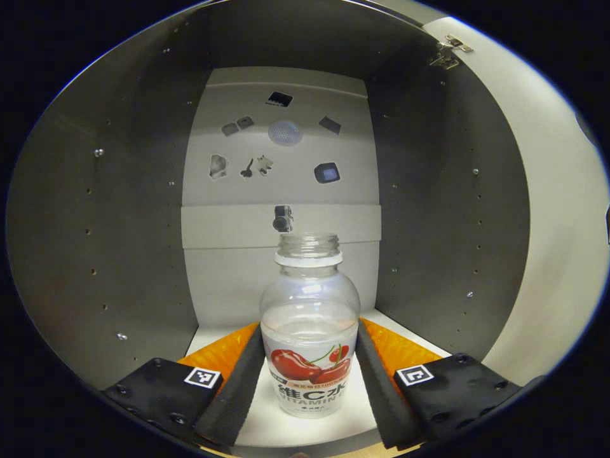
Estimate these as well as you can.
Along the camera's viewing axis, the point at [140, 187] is 16.2 centimeters out.
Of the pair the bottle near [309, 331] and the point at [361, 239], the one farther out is the point at [361, 239].
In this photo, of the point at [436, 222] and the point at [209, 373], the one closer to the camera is the point at [209, 373].
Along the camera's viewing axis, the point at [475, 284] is 15.6 centimeters out.
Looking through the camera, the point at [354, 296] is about 11.8 centimeters away.
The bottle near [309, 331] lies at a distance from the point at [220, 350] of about 5.6 centimeters.
